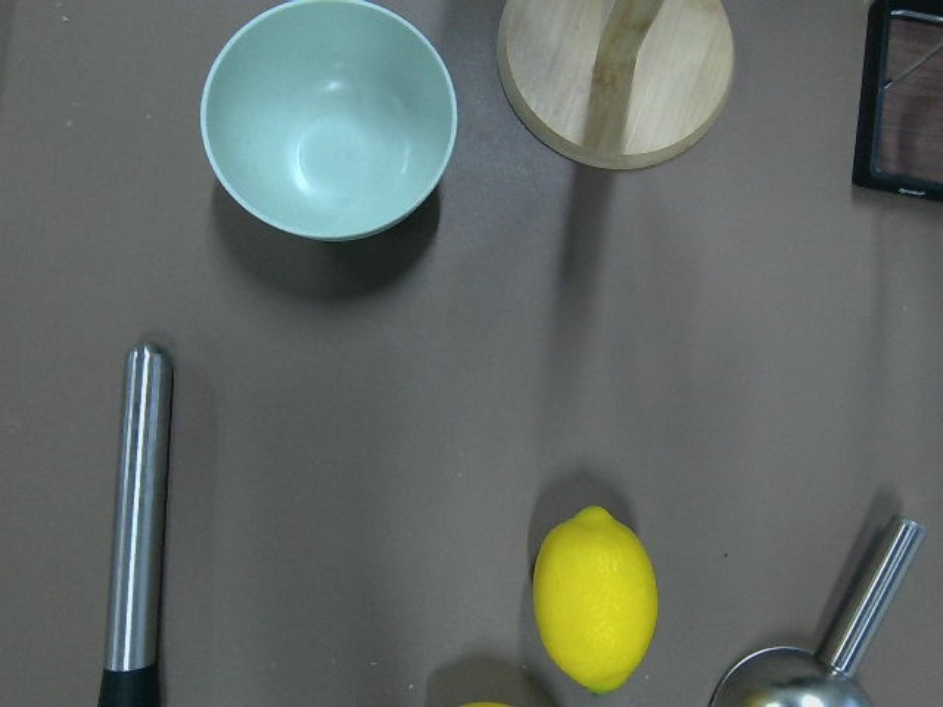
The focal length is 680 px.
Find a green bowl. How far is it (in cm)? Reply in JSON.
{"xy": [329, 114], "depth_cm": 40.9}
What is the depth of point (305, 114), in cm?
40.6
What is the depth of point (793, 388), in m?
0.412
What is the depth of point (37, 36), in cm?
41.3
